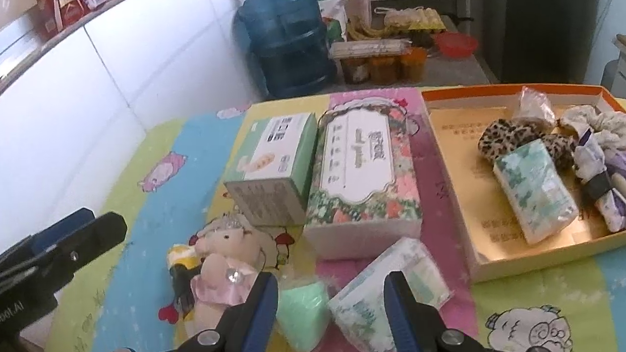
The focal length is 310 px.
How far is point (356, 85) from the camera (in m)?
0.983
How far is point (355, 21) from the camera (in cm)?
121.6
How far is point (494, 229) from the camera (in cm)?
23.2
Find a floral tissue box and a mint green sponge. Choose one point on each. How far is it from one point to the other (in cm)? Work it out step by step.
Floral tissue box: at (365, 204), depth ≈ 21.1 cm
Mint green sponge: at (302, 314), depth ≈ 19.4 cm
Gap across the image ≈ 8.6 cm
Depth gap = 21.1 - 19.4 = 1.7 cm
Distance = √(gap across the image² + depth gap²) = √(8.6² + 1.7²) = 8.8 cm
